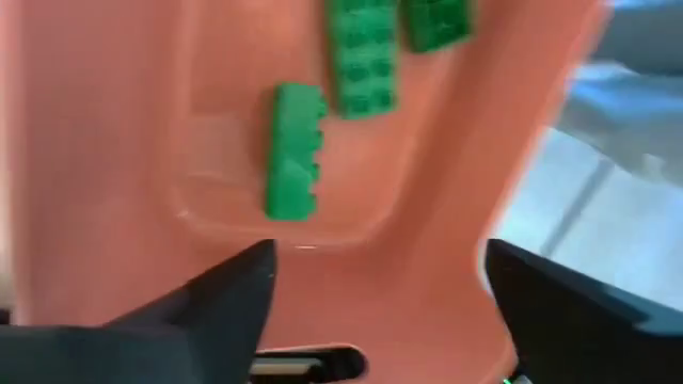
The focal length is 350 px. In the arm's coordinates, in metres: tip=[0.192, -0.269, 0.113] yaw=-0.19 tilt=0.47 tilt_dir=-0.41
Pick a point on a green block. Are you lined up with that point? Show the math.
Green block: at (296, 153)
Going straight down, the gripper lands at: (280, 155)
Gap right in the image ≈ 0.009 m
Gap up in the image ≈ 0.001 m
Image right, in the arm's axes = (cos(yaw), sin(yaw)) = (cos(-0.19), sin(-0.19)) = (0.982, -0.189)
Image up, in the arm's axes = (-sin(yaw), cos(yaw)) = (0.189, 0.982)
Move = gap right * image right + gap up * image up = 0.009 * (0.982, -0.189) + 0.001 * (0.189, 0.982) = (0.009, -0.001) m
Goal = tip + move = (0.192, -0.269) + (0.009, -0.001) = (0.201, -0.270) m
Distance to move = sqrt(0.009^2 + (-0.001)^2) = 0.009 m
Lined up (within 0.02 m)? 0.009 < 0.02, so yes
